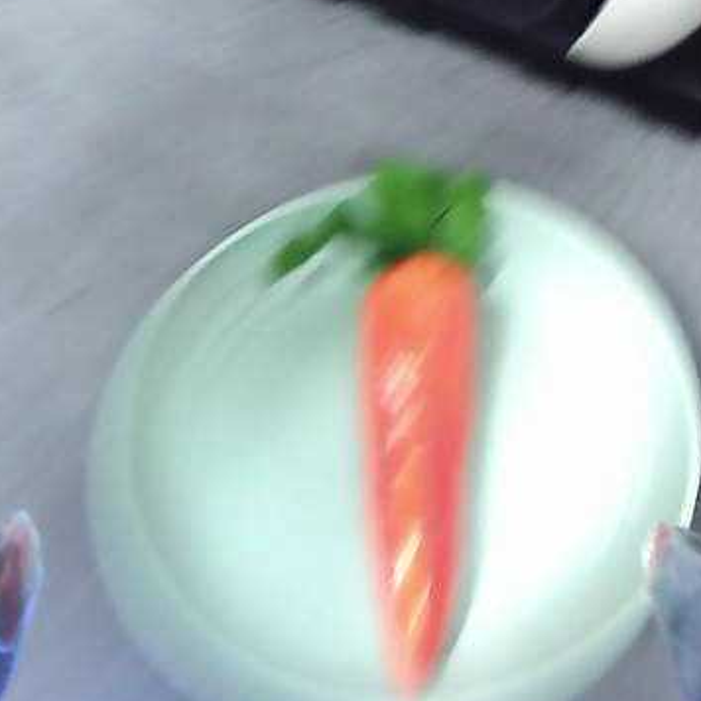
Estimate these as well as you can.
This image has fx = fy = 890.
- Tell me the distance from the viewpoint to the plate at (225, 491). [cm]
- Its depth is about 32.4 centimetres.
- What's the remaining forward stroke to the carrot at (418, 215), in cm?
- That'd be 19.9 centimetres.
- How far sideways must you move the gripper to be aligned with the plate, in cm?
- I'd say 4.4 centimetres to the left.
- Estimate how far the carrot at (418, 215) sits to the left or right of the gripper tips. [cm]
- It comes to 2.5 centimetres to the right.
